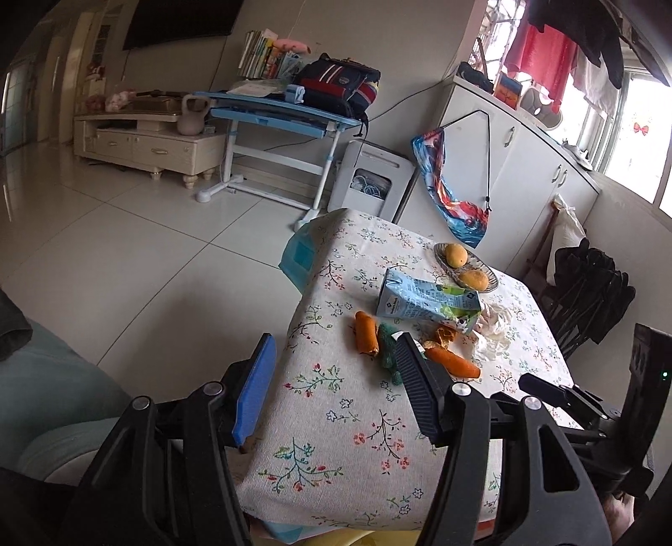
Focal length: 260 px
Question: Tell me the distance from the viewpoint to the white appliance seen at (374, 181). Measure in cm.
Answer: 127.0 centimetres

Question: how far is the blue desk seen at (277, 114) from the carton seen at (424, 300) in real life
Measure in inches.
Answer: 41.3 inches

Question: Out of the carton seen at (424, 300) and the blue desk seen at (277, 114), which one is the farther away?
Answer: The blue desk

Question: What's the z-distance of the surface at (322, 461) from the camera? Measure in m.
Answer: 0.151 metres

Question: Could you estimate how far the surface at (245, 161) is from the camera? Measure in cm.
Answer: 148.7 centimetres

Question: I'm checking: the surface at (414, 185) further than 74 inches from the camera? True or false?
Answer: False

